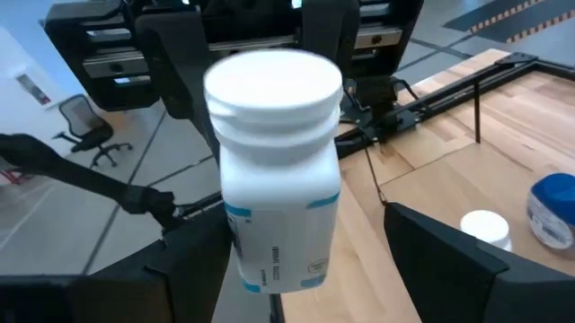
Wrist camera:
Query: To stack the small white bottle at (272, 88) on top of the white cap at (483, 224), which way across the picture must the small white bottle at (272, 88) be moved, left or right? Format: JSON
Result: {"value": "right"}
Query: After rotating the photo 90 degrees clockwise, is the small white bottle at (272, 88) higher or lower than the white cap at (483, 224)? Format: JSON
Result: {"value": "higher"}
